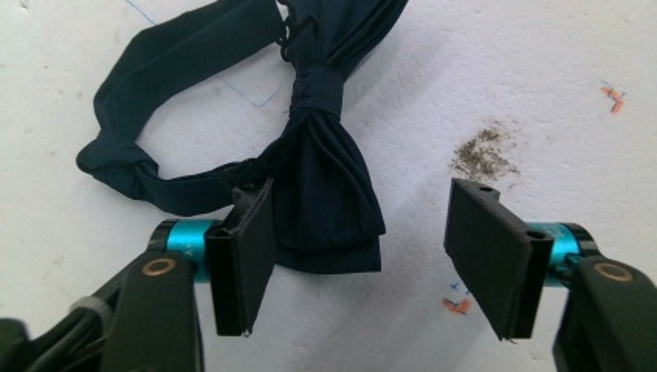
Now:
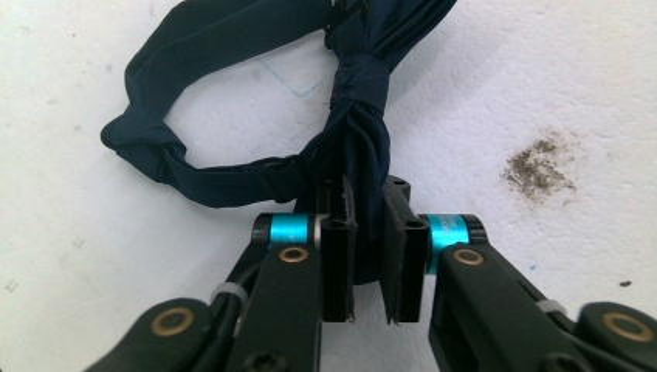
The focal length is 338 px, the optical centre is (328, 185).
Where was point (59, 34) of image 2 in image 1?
[32, 67]
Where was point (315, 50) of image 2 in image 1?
[272, 63]
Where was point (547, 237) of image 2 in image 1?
hidden
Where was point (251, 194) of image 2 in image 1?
[215, 202]
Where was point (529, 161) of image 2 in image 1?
[474, 150]
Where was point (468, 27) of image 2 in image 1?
[411, 29]
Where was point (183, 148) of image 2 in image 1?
[154, 164]
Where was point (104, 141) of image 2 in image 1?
[80, 166]
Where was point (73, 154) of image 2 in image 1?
[50, 178]
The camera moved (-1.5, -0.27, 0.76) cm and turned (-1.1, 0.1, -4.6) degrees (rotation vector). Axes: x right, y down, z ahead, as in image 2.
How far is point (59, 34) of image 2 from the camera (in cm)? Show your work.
Same point in image 1: (32, 67)
Lens distortion: small
Corrected for the turn = (32, 67) rotated by (1.1, -0.1, 4.6) degrees = (39, 36)
Parallax in x = 39 - 59 = -20 px
Pixels from centre = 39 - 328 = -289 px
Depth = (focal length * move right - pixels from centre * move ahead) / parallax = (338 * (-1.5) - (-289) * 0.76) / (-20) = (-507 - (-219.64)) / (-20) = -287.36 / (-20) = 14.4 cm
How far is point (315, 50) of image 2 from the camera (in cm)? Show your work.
Same point in image 1: (272, 63)
Lens distortion: small
Corrected for the turn = (272, 63) rotated by (1.1, -0.1, 4.6) degrees = (281, 51)
Parallax in x = 281 - 315 = -34 px
Pixels from centre = 281 - 328 = -47 px
Depth = (focal length * move right - pixels from centre * move ahead) / parallax = (338 * (-1.5) - (-47) * 0.76) / (-34) = (-507 - (-35.72)) / (-34) = -471.28 / (-34) = 13.9 cm
